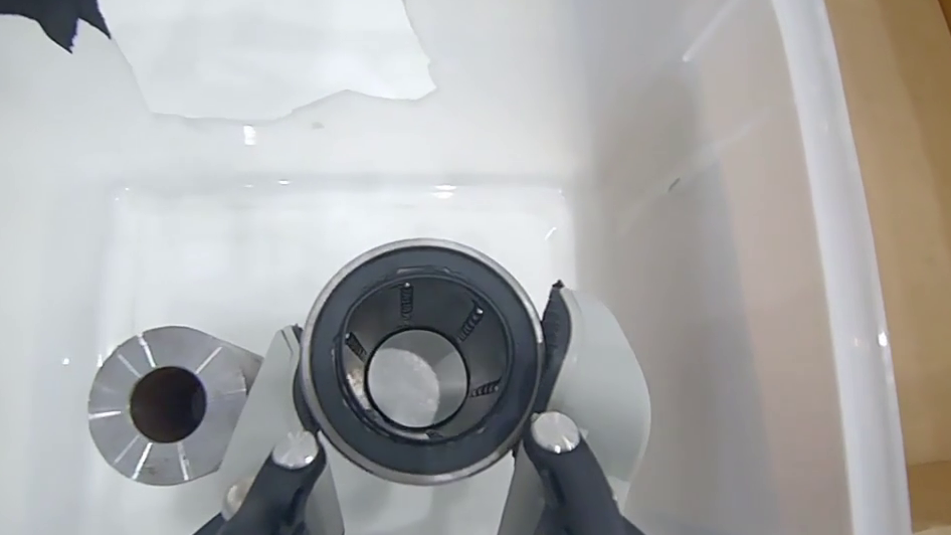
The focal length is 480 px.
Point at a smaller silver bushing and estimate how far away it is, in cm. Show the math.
Location: (165, 403)
Edge pixels: (134, 478), (194, 329)
Size in pixels = √((194 − 134)² + (478 − 329)²) = 161 px
Real size ≈ 3.7 cm
Depth = focal length × real size / size in pixels = 480 × 3.7 / 161 = 11.0 cm
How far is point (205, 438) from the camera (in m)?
0.112
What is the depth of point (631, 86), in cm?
13.0
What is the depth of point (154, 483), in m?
0.111
